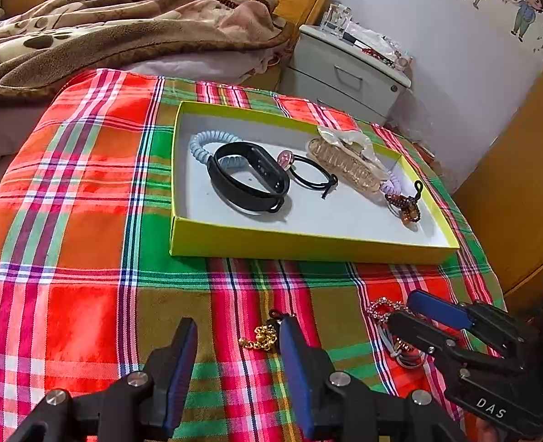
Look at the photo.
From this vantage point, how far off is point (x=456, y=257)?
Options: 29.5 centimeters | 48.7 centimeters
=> 29.5 centimeters
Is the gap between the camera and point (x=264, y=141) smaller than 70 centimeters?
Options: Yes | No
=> Yes
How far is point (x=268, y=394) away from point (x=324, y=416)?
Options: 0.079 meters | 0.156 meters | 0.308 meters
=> 0.079 meters
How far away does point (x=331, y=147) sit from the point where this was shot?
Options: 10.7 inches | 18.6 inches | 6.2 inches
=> 10.7 inches
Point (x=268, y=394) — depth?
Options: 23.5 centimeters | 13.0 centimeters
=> 13.0 centimeters
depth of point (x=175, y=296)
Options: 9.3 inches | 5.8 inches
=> 5.8 inches
